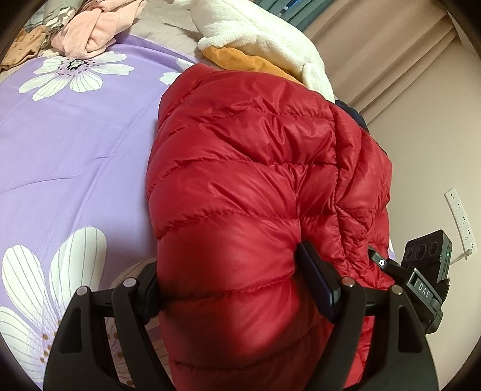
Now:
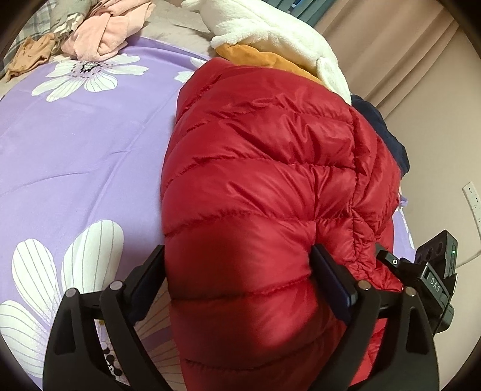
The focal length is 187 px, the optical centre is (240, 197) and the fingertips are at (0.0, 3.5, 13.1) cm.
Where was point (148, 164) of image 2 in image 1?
[130, 169]
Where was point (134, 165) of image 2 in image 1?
[116, 171]
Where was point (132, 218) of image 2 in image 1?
[116, 223]
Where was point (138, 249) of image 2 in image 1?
[121, 253]
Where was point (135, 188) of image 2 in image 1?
[118, 193]
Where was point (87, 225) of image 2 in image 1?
[72, 231]
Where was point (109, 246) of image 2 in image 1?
[93, 251]
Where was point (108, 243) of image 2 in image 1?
[92, 248]
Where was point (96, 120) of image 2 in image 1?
[81, 122]
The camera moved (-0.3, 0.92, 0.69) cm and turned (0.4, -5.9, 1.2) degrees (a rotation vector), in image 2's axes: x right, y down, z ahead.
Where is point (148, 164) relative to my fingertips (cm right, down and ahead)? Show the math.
Same point in image 1: (130, 169)
Lens distortion: significant, but it mostly cancels in the depth
Without the rotation = (130, 169) rotated by (-0.4, 5.9, -1.2) degrees = (154, 174)
Disparity in y = 174 - 164 = 10 px
Pixels from centre = 174 - 197 = -23 px
Depth = (focal length * move down - pixels from centre * move ahead) / disparity = (187 * 0.92 - (-23) * 0.69) / 10 = (172.04 - (-15.87)) / 10 = 187.91 / 10 = 18.8 cm
Right of the camera ≈ -10.3 cm
Down from the camera ≈ -3.6 cm
From the fingertips = (right, down, depth) - fingertips = (-10.3, -3.6, 18.8) - (0.0, 3.5, 13.1) = (-10.3, -7.1, 5.7) cm
Between the fingers? no
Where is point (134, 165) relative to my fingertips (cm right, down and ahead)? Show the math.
Same point in image 1: (116, 171)
Lens distortion: significant, but it mostly cancels in the depth
Without the rotation = (116, 171) rotated by (-0.4, 5.9, -1.2) degrees = (142, 176)
Disparity in y = 176 - 165 = 11 px
Pixels from centre = 176 - 197 = -21 px
Depth = (focal length * move down - pixels from centre * move ahead) / disparity = (187 * 0.92 - (-21) * 0.69) / 11 = (172.04 - (-14.49)) / 11 = 186.53 / 11 = 17.0 cm
Right of the camera ≈ -11.1 cm
Down from the camera ≈ -3.2 cm
From the fingertips = (right, down, depth) - fingertips = (-11.1, -3.2, 17.0) - (0.0, 3.5, 13.1) = (-11.1, -6.7, 3.9) cm
Between the fingers? no
